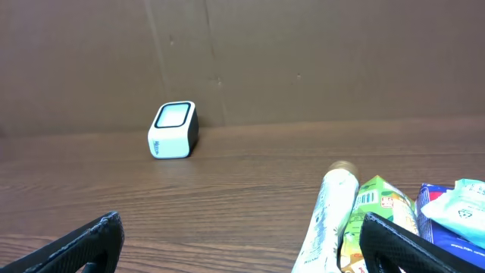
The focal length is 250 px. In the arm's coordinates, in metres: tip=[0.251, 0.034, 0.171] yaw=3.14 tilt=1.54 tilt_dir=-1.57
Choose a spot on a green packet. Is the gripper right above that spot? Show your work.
Green packet: pixel (381, 199)
Spot straight below the gripper: below the image
Gap right in the image ≈ 0.144 m
Gap up in the image ≈ 0.145 m
Image right, in the arm's axes = (cos(yaw), sin(yaw)) = (cos(3.14), sin(3.14)) = (-1.000, 0.002)
Image up, in the arm's axes = (-sin(yaw), cos(yaw)) = (-0.002, -1.000)
Move = gap right × image right + gap up × image up = 0.144 × (-1.000, 0.002) + 0.145 × (-0.002, -1.000) = (-0.144, -0.145) m
Target = tip + move = (0.251, 0.034) + (-0.144, -0.145) = (0.107, -0.111) m
Length of the move = √((-0.144)² + (-0.145)²) = 0.204 m
Lined up (within 0.02 m)? 0.204 ≥ 0.02, so no
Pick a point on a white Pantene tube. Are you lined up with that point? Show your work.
White Pantene tube: pixel (317, 256)
Spot straight below the gripper: below the image
Gap right in the image ≈ 0.057 m
Gap up in the image ≈ 0.088 m
Image right, in the arm's axes = (cos(yaw), sin(yaw)) = (cos(3.14), sin(3.14)) = (-1.000, 0.002)
Image up, in the arm's axes = (-sin(yaw), cos(yaw)) = (-0.002, -1.000)
Move = gap right × image right + gap up × image up = 0.057 × (-1.000, 0.002) + 0.088 × (-0.002, -1.000) = (-0.057, -0.088) m
Target = tip + move = (0.251, 0.034) + (-0.057, -0.088) = (0.194, -0.054) m
Length of the move = √((-0.057)² + (-0.088)²) = 0.105 m
Lined up (within 0.02 m)? 0.105 ≥ 0.02, so no
